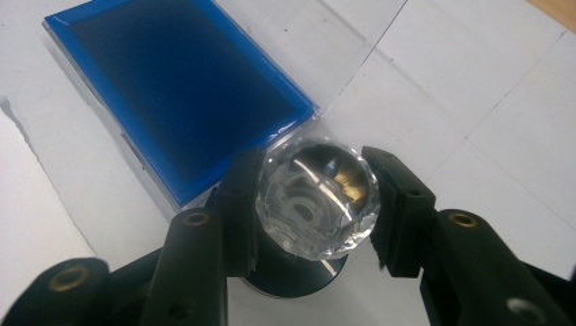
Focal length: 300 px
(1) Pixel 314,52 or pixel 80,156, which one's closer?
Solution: Pixel 80,156
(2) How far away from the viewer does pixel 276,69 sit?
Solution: 16.2 centimeters
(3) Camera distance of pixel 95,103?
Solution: 16.0 centimeters
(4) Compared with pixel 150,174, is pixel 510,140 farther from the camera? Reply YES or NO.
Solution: YES
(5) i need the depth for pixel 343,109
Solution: 17.7 centimeters
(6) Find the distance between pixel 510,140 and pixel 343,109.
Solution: 10.7 centimeters
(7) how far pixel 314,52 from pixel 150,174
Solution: 12.5 centimeters
